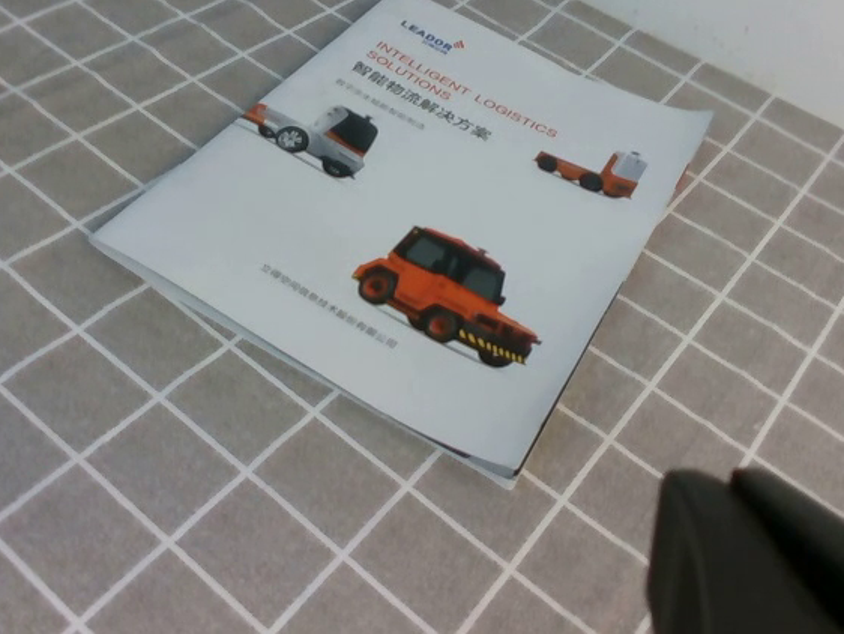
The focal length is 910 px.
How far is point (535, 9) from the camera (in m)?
0.609
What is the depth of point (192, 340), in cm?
38.8
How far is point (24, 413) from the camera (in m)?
0.354
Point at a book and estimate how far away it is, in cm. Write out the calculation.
Pixel: (409, 200)
Edge pixels: (257, 104), (610, 301)
Span in the image = √((610 − 257)² + (301 − 104)²) = 404 px
Physical span ≈ 21.2 cm
Depth = focal length × physical span / span in the image = 910 × 21.2 / 404 = 47.8 cm
